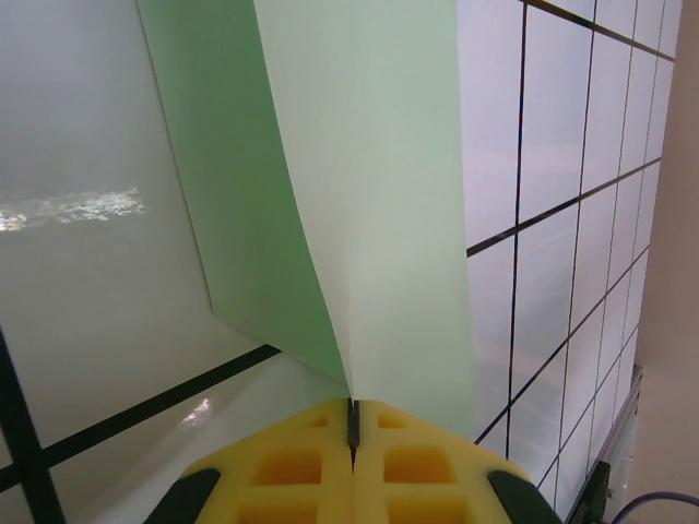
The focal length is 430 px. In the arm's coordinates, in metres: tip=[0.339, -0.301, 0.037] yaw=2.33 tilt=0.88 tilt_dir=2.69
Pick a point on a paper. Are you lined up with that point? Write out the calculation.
Paper: at (360, 164)
Spot straight below the gripper: (276, 385)
Offset right in the image ≈ 0.030 m
Offset up in the image ≈ 0.056 m
Image right, in the arm's axes = (cos(yaw), sin(yaw)) = (cos(2.33), sin(2.33)) = (-0.688, 0.725)
Image up, in the arm's axes = (-sin(yaw), cos(yaw)) = (-0.725, -0.688)
Move = offset right × image right + offset up × image up = 0.030 × (-0.688, 0.725) + 0.056 × (-0.725, -0.688) = (-0.061, -0.017) m
New position = tip + move = (0.339, -0.301) + (-0.061, -0.017) = (0.278, -0.318) m
Distance to move = √((-0.061)² + (-0.017)²) = 0.063 m
Lined up (within 0.02 m)? 0.063 ≥ 0.02, so no
